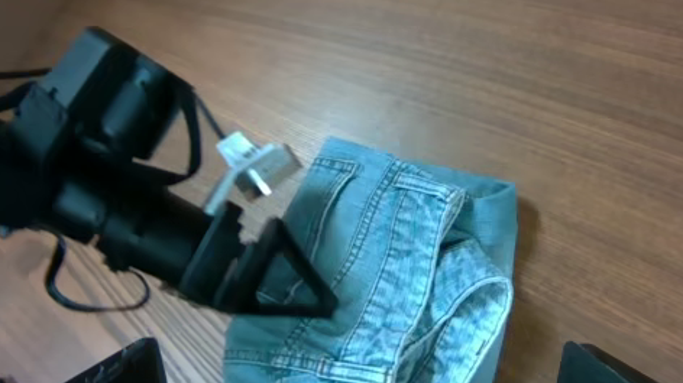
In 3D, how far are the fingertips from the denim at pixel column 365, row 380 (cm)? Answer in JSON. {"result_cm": 21}
